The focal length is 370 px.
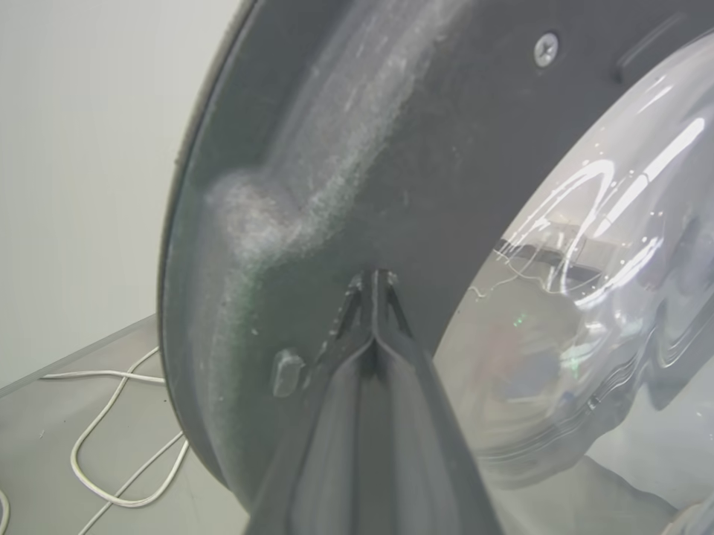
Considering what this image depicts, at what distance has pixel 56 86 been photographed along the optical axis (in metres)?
0.558

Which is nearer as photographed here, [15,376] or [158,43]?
[158,43]

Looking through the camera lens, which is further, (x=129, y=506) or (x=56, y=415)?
(x=56, y=415)

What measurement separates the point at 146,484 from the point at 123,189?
1.648 ft

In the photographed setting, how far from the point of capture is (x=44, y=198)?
621 millimetres

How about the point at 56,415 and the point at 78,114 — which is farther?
the point at 56,415

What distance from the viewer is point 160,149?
2.284 ft

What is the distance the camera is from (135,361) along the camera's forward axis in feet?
2.628

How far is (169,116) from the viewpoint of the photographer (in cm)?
67.7

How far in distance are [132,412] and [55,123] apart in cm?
51.0

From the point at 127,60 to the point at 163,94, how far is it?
0.236 ft

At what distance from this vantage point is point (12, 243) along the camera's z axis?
2.044ft

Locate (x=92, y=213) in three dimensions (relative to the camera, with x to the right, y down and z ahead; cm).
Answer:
(-46.9, -9.6, 67.8)

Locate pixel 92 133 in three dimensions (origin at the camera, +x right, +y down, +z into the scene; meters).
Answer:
(-0.432, -0.220, 0.617)

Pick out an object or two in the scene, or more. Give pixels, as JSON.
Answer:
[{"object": "white cable", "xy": [74, 459]}]

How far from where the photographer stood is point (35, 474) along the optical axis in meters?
0.614

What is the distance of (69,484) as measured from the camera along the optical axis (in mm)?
600

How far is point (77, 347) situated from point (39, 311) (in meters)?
0.115
